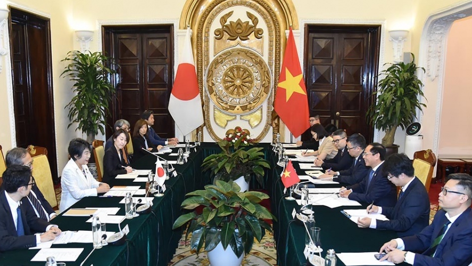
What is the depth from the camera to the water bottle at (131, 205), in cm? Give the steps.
Opposite edges: (126, 193), (131, 218)
True size across the view ≈ 18.3 cm
Size in the image = √((131 - 126)² + (218 - 193)²) = 25 px
Focal length ≈ 430 px
Depth = focal length × true size / size in the image = 430 × 18.3 / 25 = 314.8 cm
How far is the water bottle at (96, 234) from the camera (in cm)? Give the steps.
Opposite edges: (96, 215), (97, 248)
True size across the view ≈ 18.8 cm
Size in the image = √((97 - 96)² + (248 - 215)²) = 33 px
Depth = focal length × true size / size in the image = 430 × 18.8 / 33 = 245.0 cm
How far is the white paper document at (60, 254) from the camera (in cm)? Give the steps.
Opposite edges: (30, 260), (83, 248)
True size across the view ≈ 29.2 cm
Size in the image = √((83 - 30)² + (260 - 248)²) = 54 px
Depth = focal length × true size / size in the image = 430 × 29.2 / 54 = 232.5 cm
